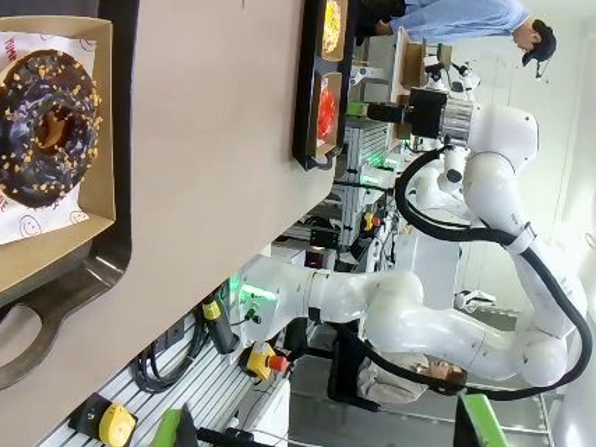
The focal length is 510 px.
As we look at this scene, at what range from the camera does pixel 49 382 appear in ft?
1.131

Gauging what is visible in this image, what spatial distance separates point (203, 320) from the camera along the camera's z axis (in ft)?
3.077

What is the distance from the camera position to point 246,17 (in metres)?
0.599

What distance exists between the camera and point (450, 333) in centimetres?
97.2

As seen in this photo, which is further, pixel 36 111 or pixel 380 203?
pixel 380 203

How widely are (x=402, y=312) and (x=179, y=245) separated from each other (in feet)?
1.926

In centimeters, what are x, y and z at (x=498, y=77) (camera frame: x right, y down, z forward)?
(190.5, -142.4, 446.1)

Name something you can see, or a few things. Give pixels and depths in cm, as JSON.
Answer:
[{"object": "chocolate donut", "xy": [38, 129], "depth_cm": 27.3}]

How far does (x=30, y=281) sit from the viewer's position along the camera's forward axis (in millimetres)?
317

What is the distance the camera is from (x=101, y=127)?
0.336 meters

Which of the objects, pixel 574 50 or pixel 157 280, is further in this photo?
pixel 574 50

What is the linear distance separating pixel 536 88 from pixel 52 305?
16.272 feet

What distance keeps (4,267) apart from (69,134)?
89mm

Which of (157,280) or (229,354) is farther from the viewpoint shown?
(229,354)

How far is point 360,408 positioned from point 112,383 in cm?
380.6

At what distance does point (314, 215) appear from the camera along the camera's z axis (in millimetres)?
2830

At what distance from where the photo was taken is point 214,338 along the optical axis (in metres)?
0.961

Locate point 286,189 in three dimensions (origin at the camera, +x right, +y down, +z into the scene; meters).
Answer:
(-0.020, -0.060, 0.879)
